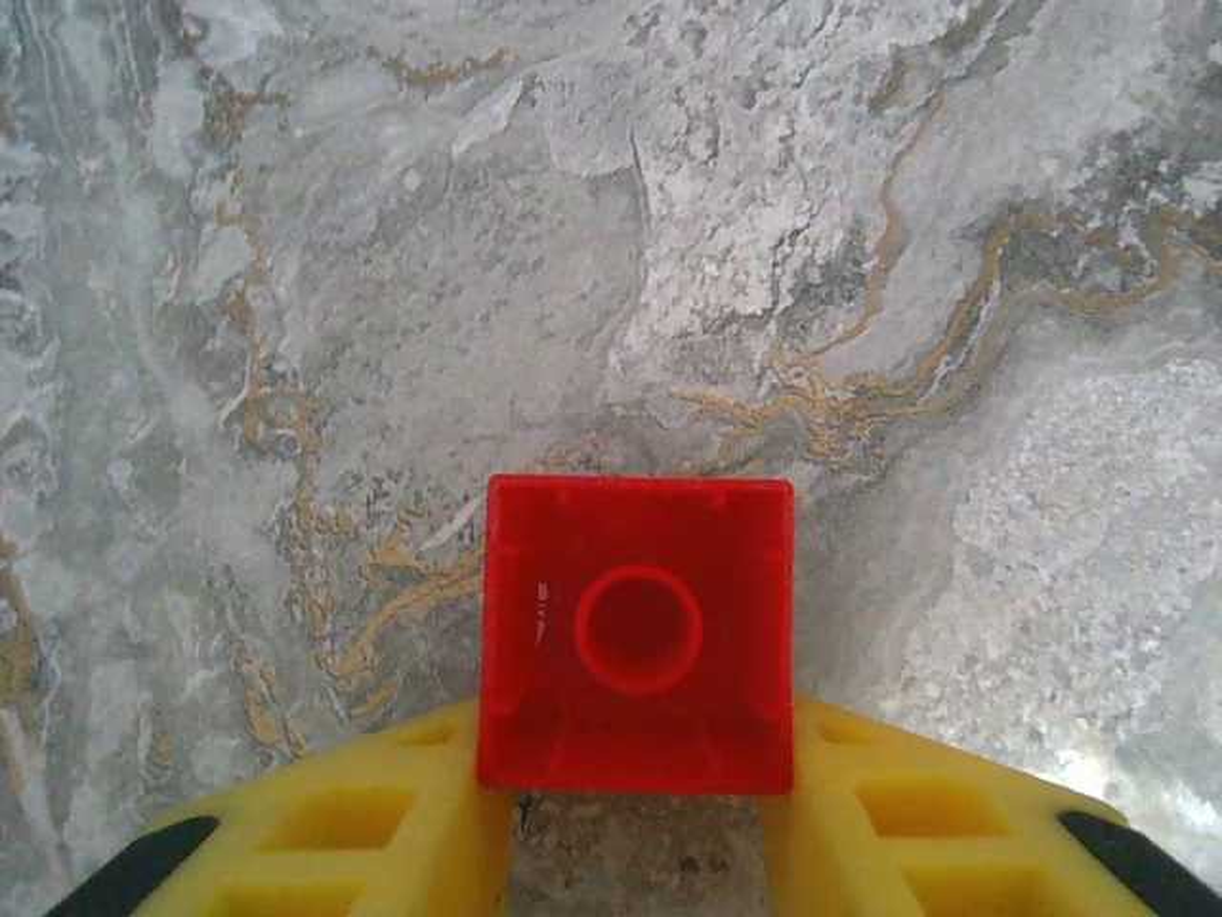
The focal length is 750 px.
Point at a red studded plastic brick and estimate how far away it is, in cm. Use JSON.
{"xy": [638, 677], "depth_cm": 6.9}
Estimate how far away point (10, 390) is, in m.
0.103
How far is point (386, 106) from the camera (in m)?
0.107
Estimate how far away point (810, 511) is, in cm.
10.2
